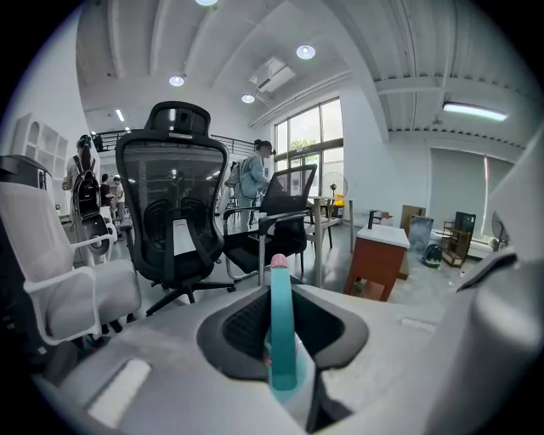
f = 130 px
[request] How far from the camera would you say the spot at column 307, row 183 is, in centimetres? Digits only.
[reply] 80
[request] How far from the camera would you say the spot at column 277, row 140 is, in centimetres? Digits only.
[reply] 502
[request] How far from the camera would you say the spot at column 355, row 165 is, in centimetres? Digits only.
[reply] 303
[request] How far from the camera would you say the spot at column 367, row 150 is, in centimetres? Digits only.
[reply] 271
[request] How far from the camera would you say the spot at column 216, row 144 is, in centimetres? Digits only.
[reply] 52
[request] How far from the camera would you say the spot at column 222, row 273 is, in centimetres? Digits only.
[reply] 112
